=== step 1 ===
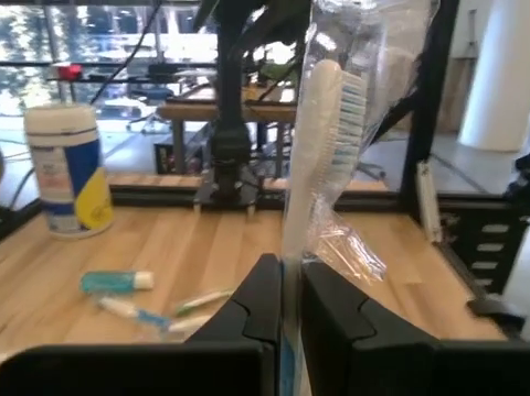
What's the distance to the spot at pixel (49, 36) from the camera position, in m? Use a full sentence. Relative to the camera, the spot at pixel (49, 36) sits at a depth of 4.21 m.
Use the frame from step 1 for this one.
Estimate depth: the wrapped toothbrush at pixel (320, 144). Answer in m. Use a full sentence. Seen from the camera, the wrapped toothbrush at pixel (320, 144) lies at a depth of 0.10 m.
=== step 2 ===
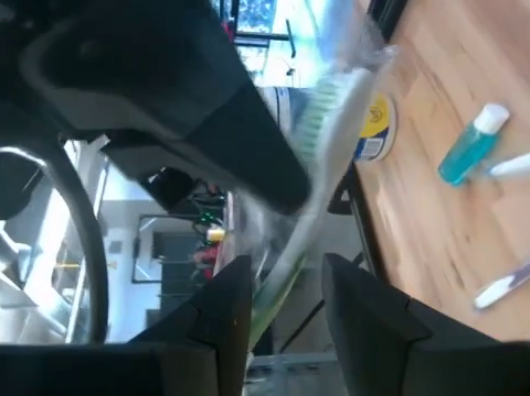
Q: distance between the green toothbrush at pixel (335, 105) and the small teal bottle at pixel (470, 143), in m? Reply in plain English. Straight-line distance, the green toothbrush at pixel (335, 105) to the small teal bottle at pixel (470, 143): 0.31 m.
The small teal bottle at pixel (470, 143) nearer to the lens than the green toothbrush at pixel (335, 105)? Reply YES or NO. NO
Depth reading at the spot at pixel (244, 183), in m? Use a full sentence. Seen from the camera, the spot at pixel (244, 183) lies at a depth of 0.10 m.
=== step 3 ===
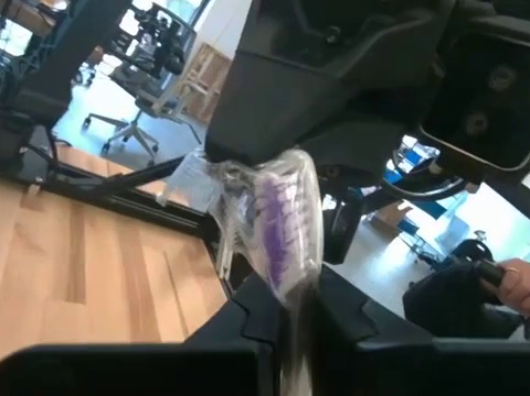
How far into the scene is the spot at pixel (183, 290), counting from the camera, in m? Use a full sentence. The picture puts the spot at pixel (183, 290) at a depth of 0.54 m.
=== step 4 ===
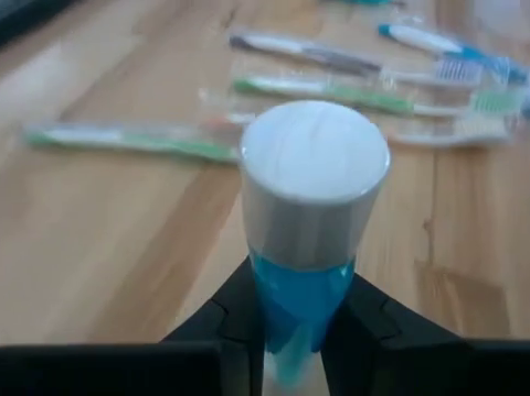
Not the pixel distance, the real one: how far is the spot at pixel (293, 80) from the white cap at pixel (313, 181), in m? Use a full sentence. Between the spot at pixel (293, 80) and the white cap at pixel (313, 181), the distance is 0.21 m.
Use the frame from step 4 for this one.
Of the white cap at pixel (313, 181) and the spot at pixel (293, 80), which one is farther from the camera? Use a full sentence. Between the spot at pixel (293, 80) and the white cap at pixel (313, 181), the one lying at greater depth is the spot at pixel (293, 80).
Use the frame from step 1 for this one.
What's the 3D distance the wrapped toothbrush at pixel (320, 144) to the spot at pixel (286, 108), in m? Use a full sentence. The vector from the wrapped toothbrush at pixel (320, 144) to the spot at pixel (286, 108) has a length of 1.92 m.
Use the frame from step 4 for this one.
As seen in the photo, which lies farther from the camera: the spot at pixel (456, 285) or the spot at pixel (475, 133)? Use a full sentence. Of the spot at pixel (456, 285) and the spot at pixel (475, 133), the camera is farther from the spot at pixel (475, 133).
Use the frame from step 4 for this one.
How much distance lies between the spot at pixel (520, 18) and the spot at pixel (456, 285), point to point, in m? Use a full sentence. The distance separating the spot at pixel (520, 18) and the spot at pixel (456, 285) is roughly 0.32 m.
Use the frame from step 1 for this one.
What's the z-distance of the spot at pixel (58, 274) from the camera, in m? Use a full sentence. Seen from the camera, the spot at pixel (58, 274) lies at a depth of 0.50 m.
